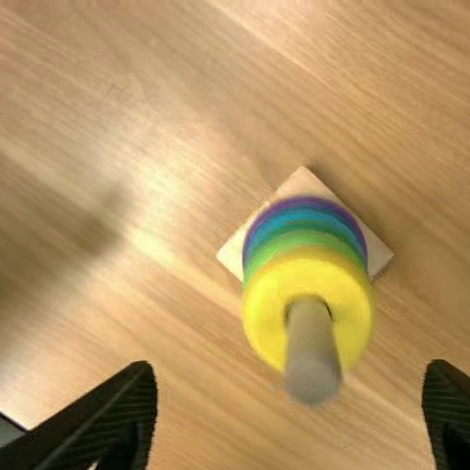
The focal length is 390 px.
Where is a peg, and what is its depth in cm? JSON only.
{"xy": [311, 363], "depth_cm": 9.2}
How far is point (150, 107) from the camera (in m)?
0.26
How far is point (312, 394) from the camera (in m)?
0.09
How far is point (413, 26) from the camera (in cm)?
25.0
